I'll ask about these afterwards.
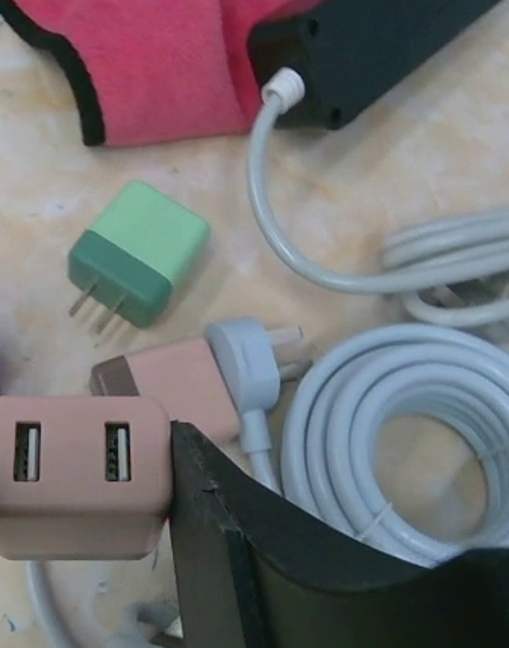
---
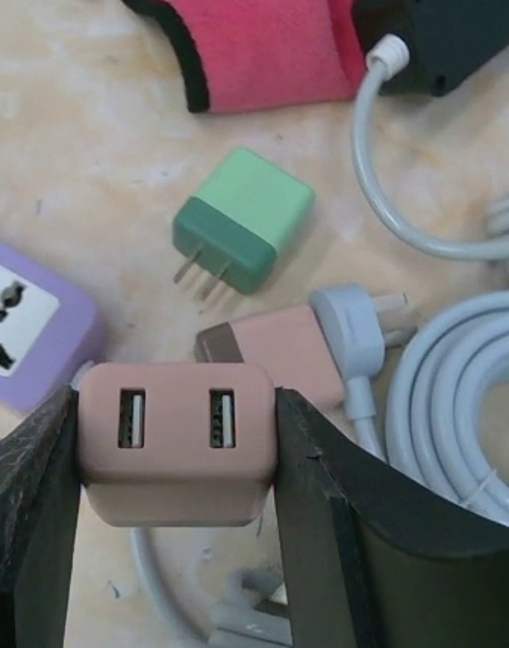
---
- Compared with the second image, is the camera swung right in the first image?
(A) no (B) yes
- B
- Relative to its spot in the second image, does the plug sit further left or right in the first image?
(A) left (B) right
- A
